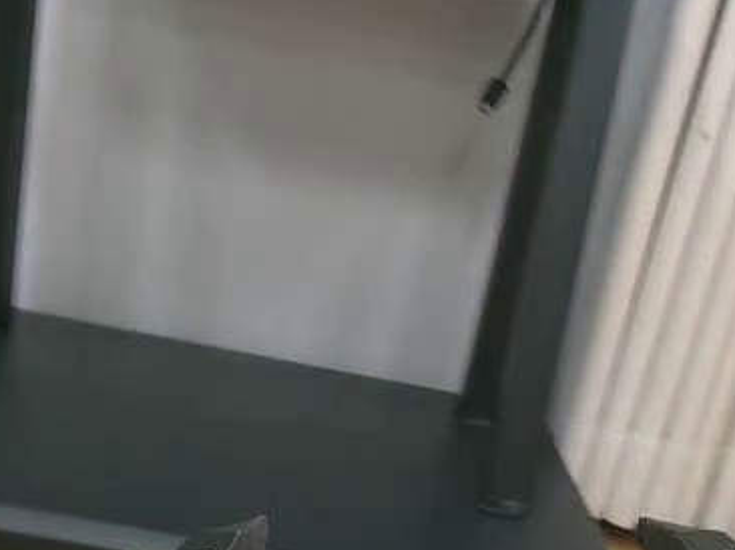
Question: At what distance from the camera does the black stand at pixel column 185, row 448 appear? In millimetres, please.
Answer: 646 millimetres

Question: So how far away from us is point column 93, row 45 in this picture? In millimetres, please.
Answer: 903 millimetres

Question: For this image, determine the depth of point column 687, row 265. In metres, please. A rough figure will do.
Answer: 0.75 metres

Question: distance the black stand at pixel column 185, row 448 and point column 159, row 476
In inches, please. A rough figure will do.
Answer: 2 inches

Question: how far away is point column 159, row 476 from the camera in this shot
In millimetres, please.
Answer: 592 millimetres

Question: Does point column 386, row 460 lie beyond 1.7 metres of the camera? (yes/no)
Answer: no

